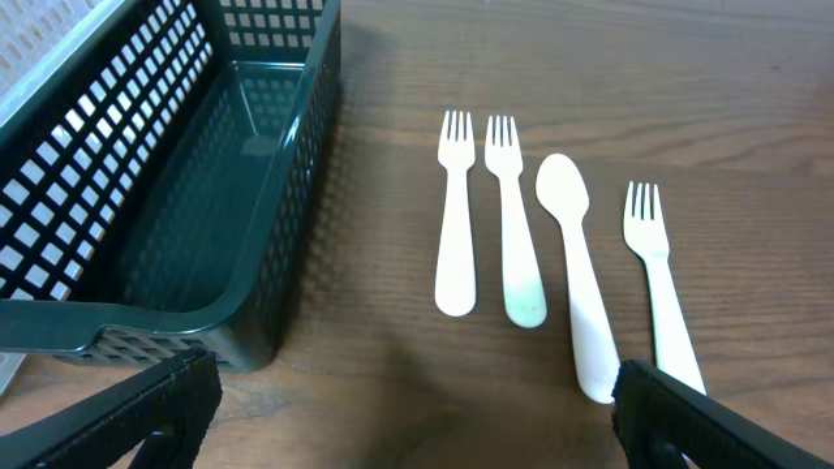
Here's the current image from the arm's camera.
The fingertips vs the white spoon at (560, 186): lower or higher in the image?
lower
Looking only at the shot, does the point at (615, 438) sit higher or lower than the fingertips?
lower
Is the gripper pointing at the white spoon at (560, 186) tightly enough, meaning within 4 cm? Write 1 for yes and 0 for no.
0
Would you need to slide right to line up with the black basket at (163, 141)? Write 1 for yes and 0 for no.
0
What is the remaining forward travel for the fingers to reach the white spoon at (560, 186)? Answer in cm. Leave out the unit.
19.8
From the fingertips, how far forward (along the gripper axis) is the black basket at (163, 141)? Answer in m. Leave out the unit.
0.208
